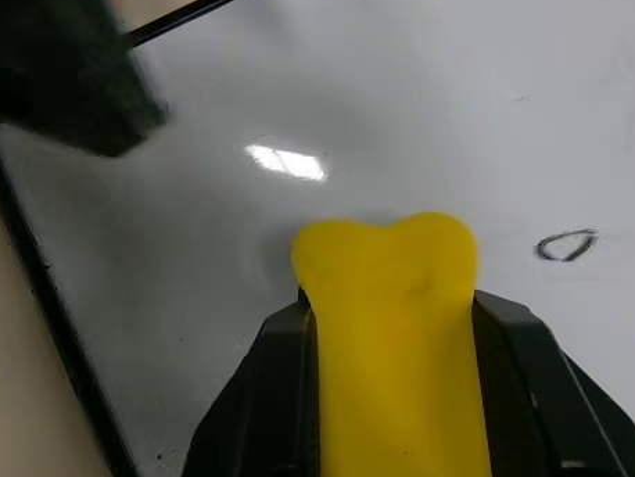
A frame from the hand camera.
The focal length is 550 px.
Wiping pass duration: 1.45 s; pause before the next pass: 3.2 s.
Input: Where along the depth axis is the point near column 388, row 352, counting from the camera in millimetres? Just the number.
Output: 89
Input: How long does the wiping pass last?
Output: The wiping pass lasts 1.45 s.
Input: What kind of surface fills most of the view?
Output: It is a shiny white board with a black edge.
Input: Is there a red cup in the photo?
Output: No, there isn't.
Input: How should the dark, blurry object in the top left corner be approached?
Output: Slowly, without bumping it.
